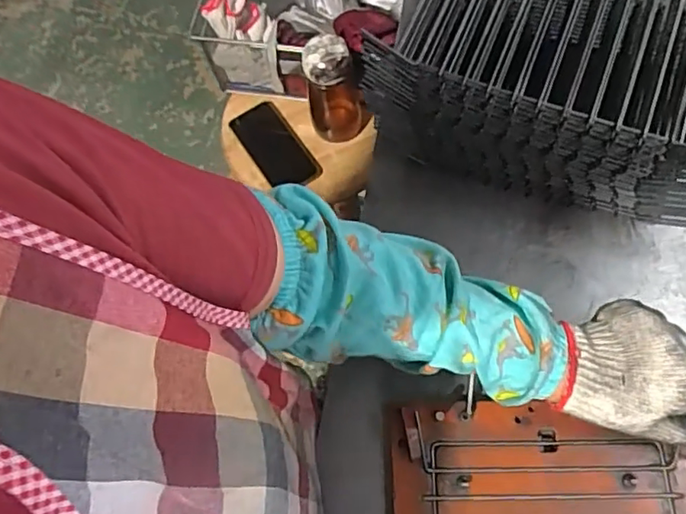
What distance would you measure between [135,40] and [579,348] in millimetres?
1776

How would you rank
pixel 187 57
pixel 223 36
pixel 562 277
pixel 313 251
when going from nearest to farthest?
pixel 313 251, pixel 562 277, pixel 223 36, pixel 187 57

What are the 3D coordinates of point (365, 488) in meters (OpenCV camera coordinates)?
(0.018, 0.189, 0.457)

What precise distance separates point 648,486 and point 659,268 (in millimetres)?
191

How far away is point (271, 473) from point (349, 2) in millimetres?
670

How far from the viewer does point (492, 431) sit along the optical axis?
1.489 ft

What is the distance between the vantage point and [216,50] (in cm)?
86.3

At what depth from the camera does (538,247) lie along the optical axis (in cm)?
51.9

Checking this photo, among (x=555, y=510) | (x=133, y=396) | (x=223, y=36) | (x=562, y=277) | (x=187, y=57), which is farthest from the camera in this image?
(x=187, y=57)

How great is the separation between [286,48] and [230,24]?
3.83 inches

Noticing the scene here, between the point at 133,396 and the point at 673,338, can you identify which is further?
the point at 673,338

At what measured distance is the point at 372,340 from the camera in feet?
1.260

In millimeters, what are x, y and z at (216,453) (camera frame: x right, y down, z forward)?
(-52, 82, 236)

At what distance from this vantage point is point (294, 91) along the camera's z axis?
903 mm

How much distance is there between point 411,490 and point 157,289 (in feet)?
0.986

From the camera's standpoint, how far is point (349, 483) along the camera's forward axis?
462mm

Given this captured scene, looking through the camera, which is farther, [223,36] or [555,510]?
[223,36]

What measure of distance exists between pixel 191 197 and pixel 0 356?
0.116m

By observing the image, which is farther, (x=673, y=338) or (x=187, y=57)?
(x=187, y=57)

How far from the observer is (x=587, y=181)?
493 mm

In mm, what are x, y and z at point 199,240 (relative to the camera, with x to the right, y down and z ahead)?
(-68, -8, 273)

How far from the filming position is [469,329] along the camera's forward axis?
1.235 feet

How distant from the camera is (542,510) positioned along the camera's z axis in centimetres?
43.1
